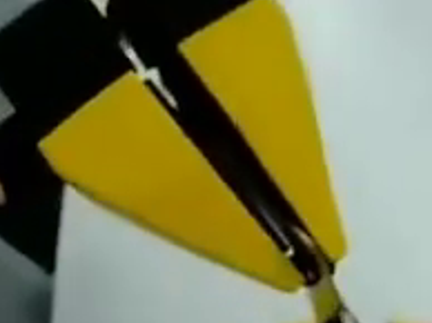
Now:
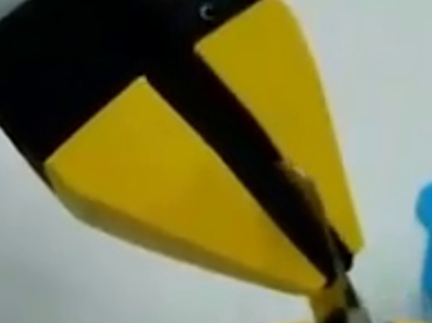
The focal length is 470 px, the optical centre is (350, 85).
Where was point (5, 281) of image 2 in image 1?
[155, 295]
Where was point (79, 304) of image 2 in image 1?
[236, 317]
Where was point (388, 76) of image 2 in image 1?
out of view
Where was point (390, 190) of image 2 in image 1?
out of view
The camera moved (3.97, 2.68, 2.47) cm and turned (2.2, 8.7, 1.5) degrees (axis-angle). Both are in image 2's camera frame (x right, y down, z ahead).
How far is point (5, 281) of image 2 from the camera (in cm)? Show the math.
Same point in image 1: (155, 295)
Lens distortion: too large to triangulate
Estimated depth ~ 17.9 cm
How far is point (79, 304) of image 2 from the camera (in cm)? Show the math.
Same point in image 1: (236, 317)
Lens distortion: too large to triangulate
Estimated depth ~ 17.6 cm
